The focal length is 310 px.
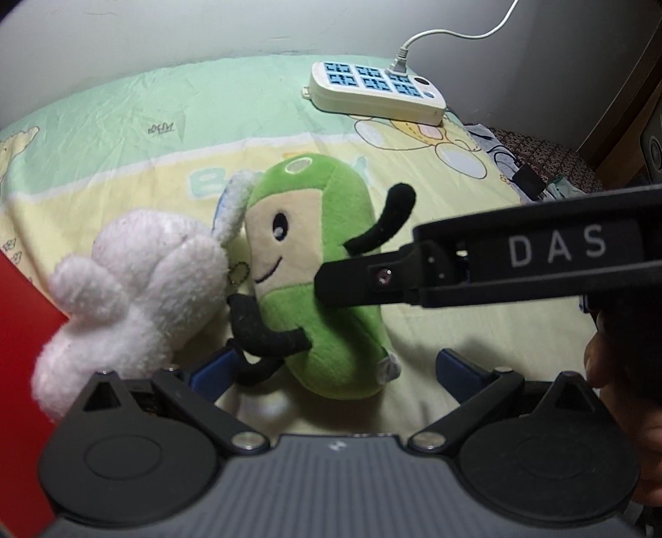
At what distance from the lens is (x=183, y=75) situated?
32.5cm

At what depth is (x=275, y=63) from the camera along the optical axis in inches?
14.64

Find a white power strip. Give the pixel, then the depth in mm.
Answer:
(376, 89), 308 mm

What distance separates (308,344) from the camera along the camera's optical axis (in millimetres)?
127

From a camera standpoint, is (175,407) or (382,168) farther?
(382,168)

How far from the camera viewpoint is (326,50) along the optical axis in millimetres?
419

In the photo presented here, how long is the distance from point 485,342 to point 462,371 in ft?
0.374

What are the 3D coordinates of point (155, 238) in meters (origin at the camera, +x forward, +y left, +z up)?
(0.113, 0.078, 0.016)

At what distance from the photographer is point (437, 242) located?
0.211 ft

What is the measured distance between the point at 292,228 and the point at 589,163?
4.386 feet

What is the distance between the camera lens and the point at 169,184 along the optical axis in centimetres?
22.2

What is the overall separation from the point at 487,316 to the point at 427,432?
0.590 feet

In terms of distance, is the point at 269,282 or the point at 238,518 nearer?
the point at 238,518

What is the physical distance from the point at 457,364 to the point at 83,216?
28.6 cm

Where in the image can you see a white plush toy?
[136,285]

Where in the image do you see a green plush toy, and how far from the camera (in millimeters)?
(349, 200), 139 millimeters

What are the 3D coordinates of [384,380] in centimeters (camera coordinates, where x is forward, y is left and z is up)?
(13.2, -2.0, -4.7)

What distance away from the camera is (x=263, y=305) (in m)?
0.139

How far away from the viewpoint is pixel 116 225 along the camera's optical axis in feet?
0.366

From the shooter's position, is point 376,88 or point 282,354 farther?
point 376,88
